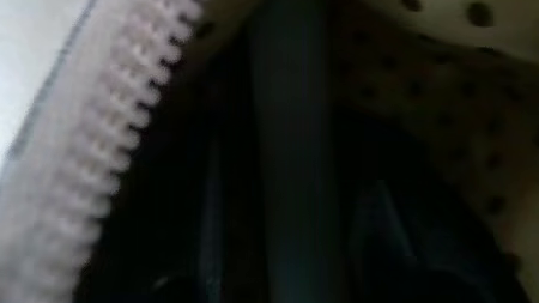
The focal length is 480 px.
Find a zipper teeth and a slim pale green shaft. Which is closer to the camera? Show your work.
Zipper teeth: pixel (169, 36), depth ≈ 5.1 cm
Slim pale green shaft: pixel (294, 157), depth ≈ 8.0 cm
Depths: 5.1 < 8.0
Closer: zipper teeth
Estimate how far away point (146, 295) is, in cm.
5.4
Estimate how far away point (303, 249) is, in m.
0.078
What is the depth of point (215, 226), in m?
0.063
